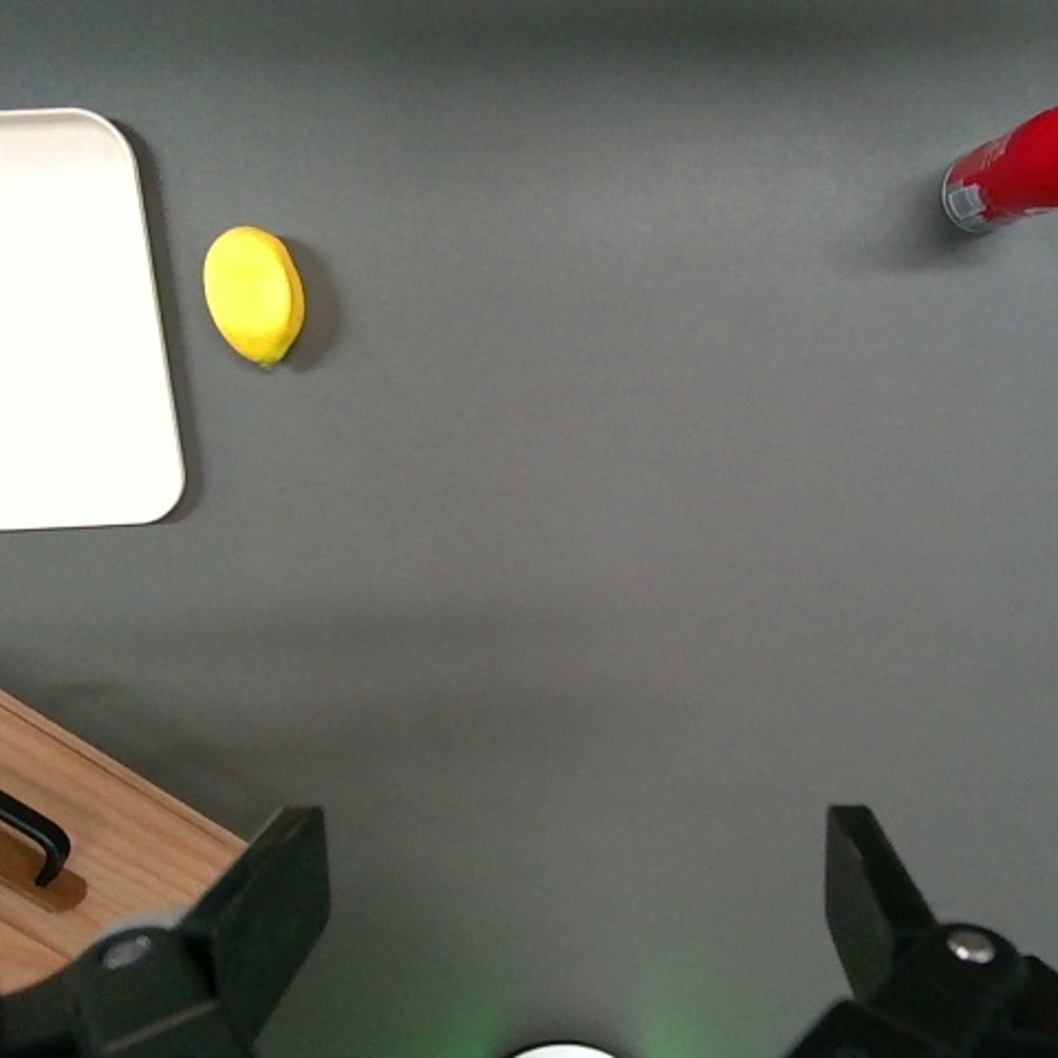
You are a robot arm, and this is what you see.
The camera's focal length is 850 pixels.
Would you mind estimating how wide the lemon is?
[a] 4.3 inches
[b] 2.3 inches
[b]
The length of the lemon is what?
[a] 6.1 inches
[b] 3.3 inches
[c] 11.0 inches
[b]
